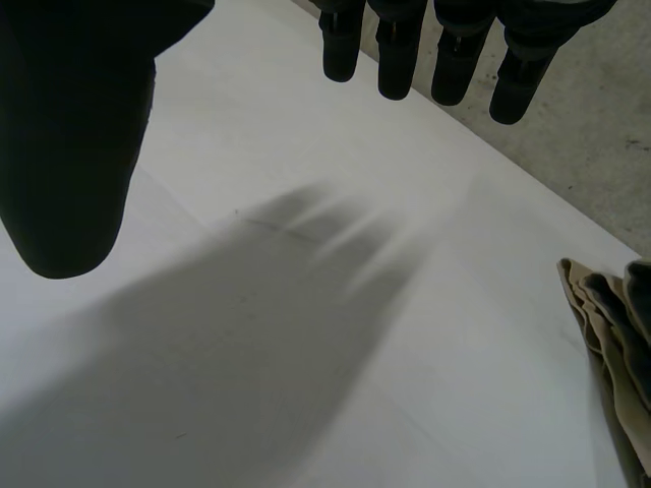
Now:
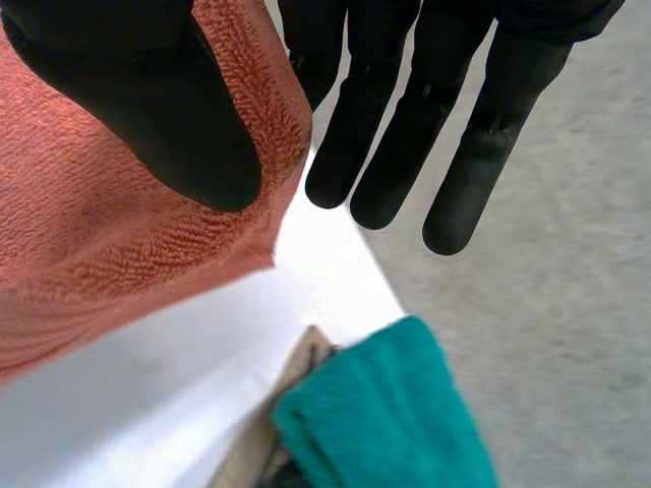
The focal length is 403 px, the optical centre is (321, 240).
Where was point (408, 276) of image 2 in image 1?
[598, 187]
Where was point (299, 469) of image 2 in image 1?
out of view
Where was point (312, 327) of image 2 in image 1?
[564, 260]
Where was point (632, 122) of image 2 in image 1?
out of view
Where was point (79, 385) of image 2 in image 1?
[409, 402]
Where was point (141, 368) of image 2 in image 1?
[454, 358]
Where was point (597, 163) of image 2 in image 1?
out of view
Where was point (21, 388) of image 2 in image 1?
[350, 427]
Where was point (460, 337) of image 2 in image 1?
out of view
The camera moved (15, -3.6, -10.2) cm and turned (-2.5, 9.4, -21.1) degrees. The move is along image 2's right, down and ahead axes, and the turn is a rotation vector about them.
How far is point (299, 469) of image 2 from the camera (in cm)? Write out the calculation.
Same point in image 1: out of view, so can't triangulate
Depth ≈ 30.6 cm
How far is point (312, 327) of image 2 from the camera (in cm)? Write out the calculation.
Same point in image 1: (564, 260)
Lens distortion: small
With the camera's turn undone = (564, 260) rotated by (2.5, -9.4, 21.1) degrees = (464, 310)
Shift in x = 464 - 312 = 152 px
Pixels from centre = 464 - 321 = 143 px
Depth = (focal length · move right - pixels from centre · move ahead) / shift = (403 · 15 - 143 · (-10.2)) / 152 = (6045 - (-1458.6)) / 152 = 7503.6 / 152 = 49.4 cm
